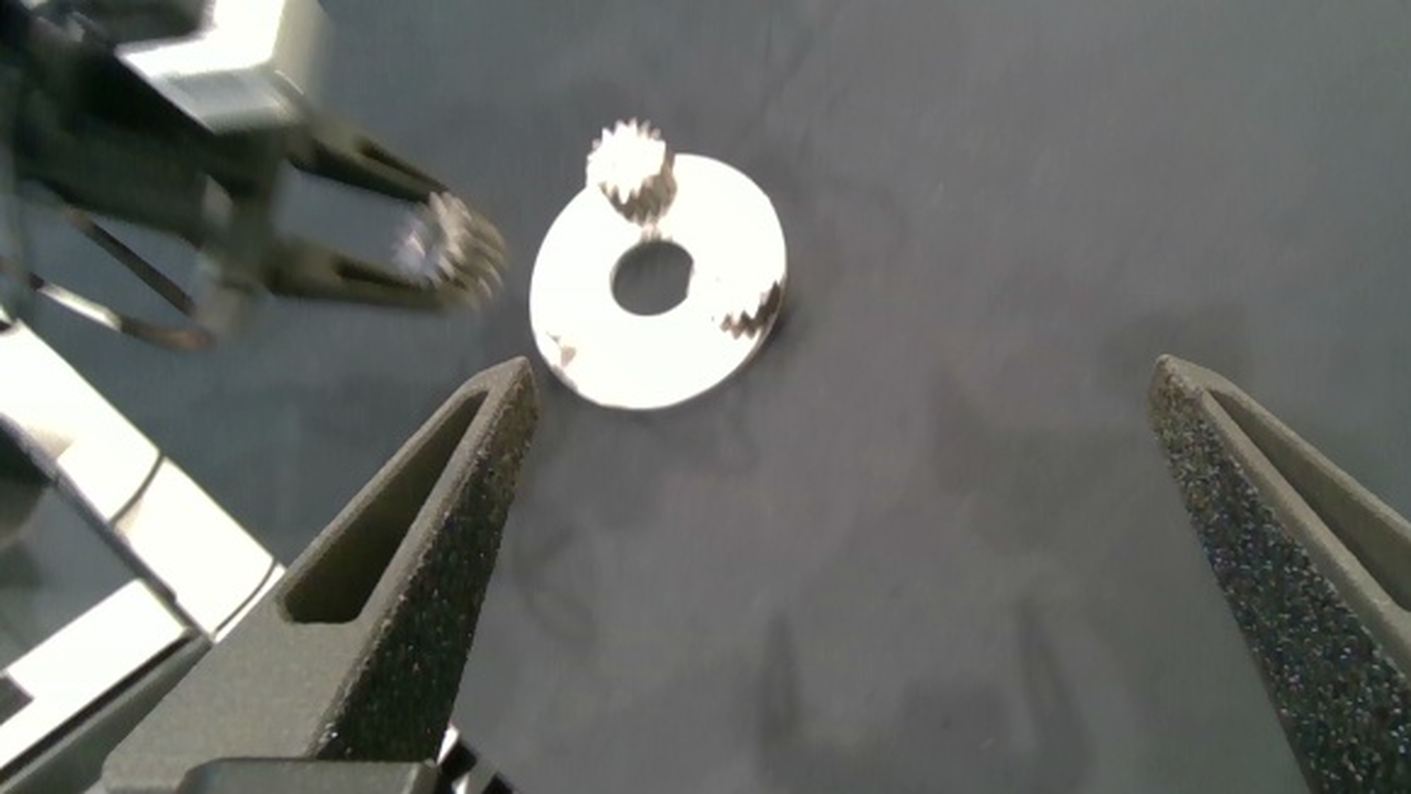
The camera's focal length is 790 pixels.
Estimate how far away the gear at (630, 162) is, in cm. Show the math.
Physical size ≈ 4.6 cm
Opposite edges: (603, 135), (668, 201)
Size in pixels = √((668 - 603)² + (201 - 135)²) = 93 px
Distance = focal length × physical size / size in pixels = 790 × 4.6 / 93 = 39.1 cm
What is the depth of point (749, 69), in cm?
44.2
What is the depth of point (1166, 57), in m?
0.390
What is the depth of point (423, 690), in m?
0.084
